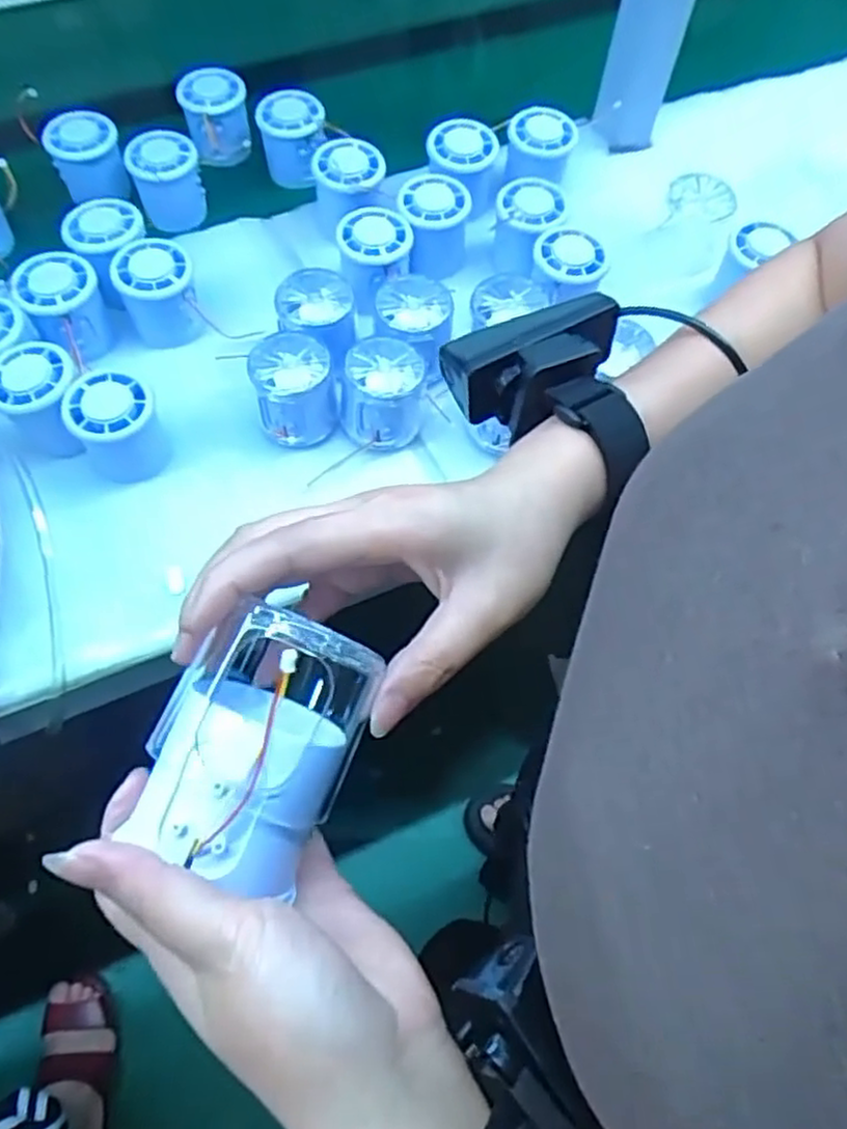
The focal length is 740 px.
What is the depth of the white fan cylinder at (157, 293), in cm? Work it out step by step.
Opposite edges: (135, 241), (187, 344)
Actual size ≈ 8.4 cm
Size in pixels = √((187 − 135)² + (344 − 241)²) = 115 px
Distance from the camera = focal length × actual size / size in pixels = 740 × 8.4 / 115 = 54.1 cm
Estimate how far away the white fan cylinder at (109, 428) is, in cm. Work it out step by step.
Opposite edges: (117, 372), (117, 483)
Actual size ≈ 7.3 cm
Size in pixels = 483 − 372 = 111 px
Distance from the camera = focal length × actual size / size in pixels = 740 × 7.3 / 111 = 48.7 cm
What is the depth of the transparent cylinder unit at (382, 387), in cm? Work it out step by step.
Opposite edges: (382, 336), (382, 452)
Actual size ≈ 8.0 cm
Size in pixels = 452 − 336 = 116 px
Distance from the camera = focal length × actual size / size in pixels = 740 × 8.0 / 116 = 51.0 cm
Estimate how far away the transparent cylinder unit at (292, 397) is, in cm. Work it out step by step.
Opposite edges: (292, 332), (292, 448)
Actual size ≈ 7.9 cm
Size in pixels = 448 − 332 = 116 px
Distance from the camera = focal length × actual size / size in pixels = 740 × 7.9 / 116 = 50.4 cm
